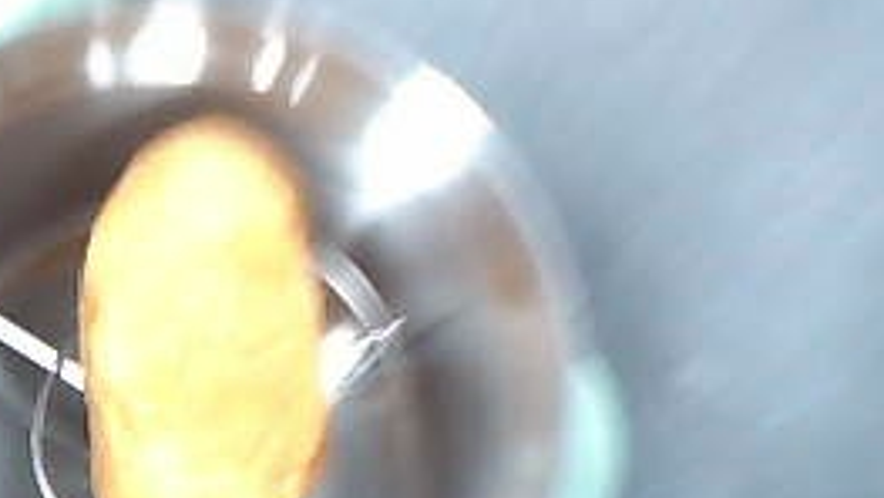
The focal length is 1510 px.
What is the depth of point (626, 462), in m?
0.433
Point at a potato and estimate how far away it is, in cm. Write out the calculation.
Location: (199, 304)
Edges: (82, 352), (317, 344)
Span in pixels = √((317 - 82)² + (352 - 344)²) = 235 px
Real span ≈ 4.5 cm
Depth = focal length · real span / span in pixels = 1510 · 4.5 / 235 = 28.9 cm
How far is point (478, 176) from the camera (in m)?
0.291
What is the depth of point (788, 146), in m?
0.468
